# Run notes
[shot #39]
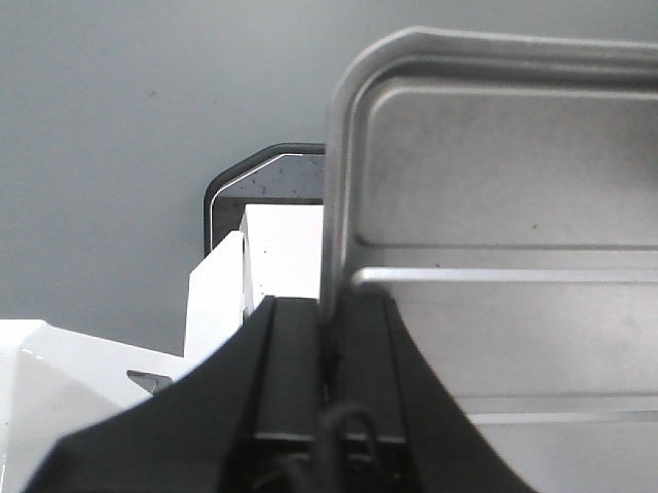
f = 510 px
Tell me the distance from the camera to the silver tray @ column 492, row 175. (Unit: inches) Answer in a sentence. It's roughly 4.6 inches from the lens.
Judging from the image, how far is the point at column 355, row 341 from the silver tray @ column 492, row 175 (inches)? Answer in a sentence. It comes to 2.0 inches.
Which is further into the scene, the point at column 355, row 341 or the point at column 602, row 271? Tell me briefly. Farther: the point at column 602, row 271
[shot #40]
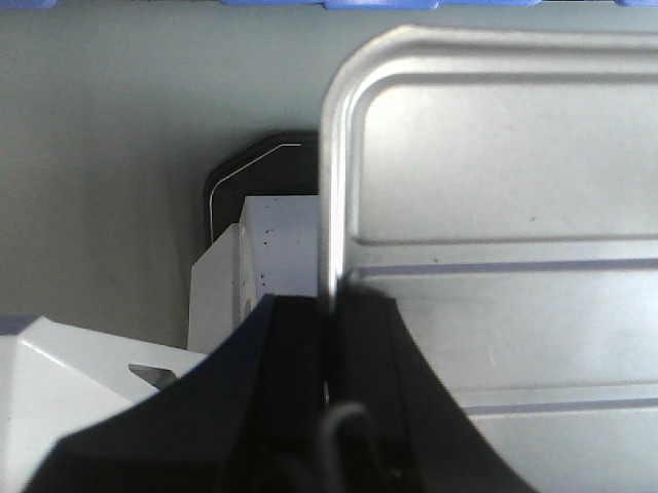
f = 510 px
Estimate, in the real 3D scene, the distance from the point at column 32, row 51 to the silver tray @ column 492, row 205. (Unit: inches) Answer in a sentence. I get 48.3 inches.
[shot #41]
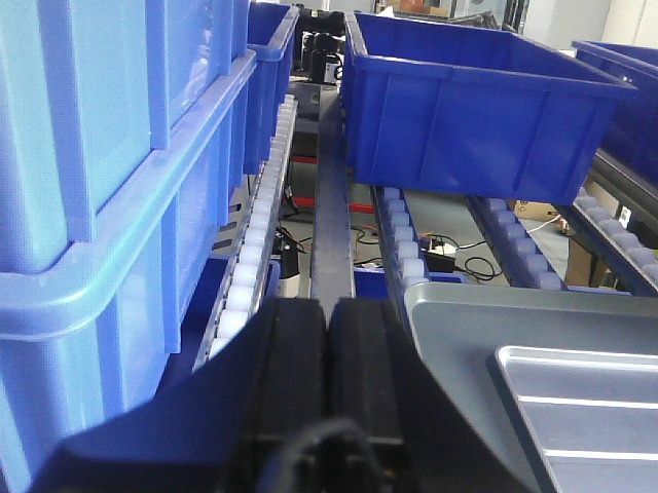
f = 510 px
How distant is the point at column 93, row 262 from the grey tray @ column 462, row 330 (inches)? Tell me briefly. Approximately 12.0 inches.
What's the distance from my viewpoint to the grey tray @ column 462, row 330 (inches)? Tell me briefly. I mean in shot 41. Roughly 16.2 inches.
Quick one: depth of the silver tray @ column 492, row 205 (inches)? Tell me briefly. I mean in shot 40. Around 4.6 inches.
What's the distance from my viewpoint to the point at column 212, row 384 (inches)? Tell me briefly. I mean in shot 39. 3.2 inches.
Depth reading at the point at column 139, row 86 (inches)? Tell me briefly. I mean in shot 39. Roughly 37.5 inches.
